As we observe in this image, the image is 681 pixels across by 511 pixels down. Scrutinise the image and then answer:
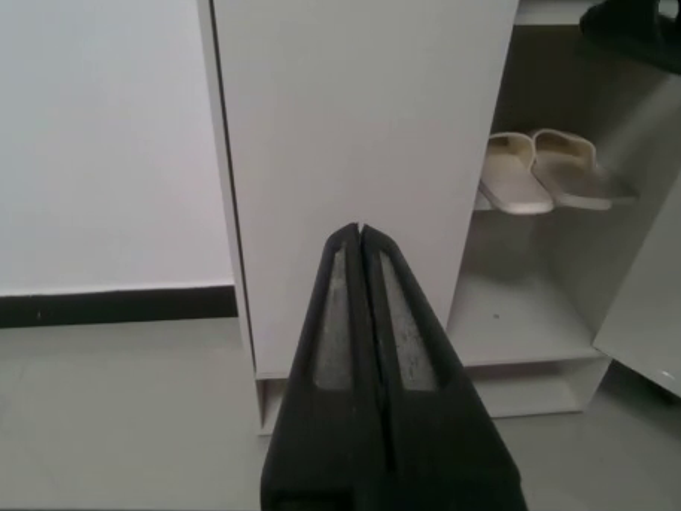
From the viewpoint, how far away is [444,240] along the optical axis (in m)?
0.555

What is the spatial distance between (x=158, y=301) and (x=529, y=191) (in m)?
0.653

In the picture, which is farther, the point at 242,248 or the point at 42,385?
the point at 42,385

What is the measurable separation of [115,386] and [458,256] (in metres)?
0.618

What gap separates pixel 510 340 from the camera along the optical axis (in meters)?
0.748

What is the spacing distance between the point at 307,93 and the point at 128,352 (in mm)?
648

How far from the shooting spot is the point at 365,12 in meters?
0.399

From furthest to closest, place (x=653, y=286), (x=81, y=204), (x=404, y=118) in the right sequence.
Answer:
(x=81, y=204), (x=653, y=286), (x=404, y=118)

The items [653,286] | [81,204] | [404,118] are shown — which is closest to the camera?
[404,118]

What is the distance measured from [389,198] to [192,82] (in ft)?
1.200

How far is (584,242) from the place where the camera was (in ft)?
2.517

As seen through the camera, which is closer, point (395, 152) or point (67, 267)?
point (395, 152)

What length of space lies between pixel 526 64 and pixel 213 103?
1.791ft

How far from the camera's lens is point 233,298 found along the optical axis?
91.0cm

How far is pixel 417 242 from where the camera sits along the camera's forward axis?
1.804ft

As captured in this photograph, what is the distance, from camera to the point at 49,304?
866 millimetres

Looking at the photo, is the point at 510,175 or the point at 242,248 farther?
the point at 510,175

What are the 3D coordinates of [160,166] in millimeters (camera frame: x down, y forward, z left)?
(-140, 755, 282)

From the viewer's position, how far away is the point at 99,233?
0.808 metres

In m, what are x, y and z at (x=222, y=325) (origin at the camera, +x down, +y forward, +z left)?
(0.132, 0.919, 0.224)

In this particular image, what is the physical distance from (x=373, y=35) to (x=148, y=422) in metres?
0.668

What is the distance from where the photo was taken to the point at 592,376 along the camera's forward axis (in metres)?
0.777

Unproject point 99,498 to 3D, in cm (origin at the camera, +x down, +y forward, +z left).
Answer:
(34.6, 67.6, 34.4)
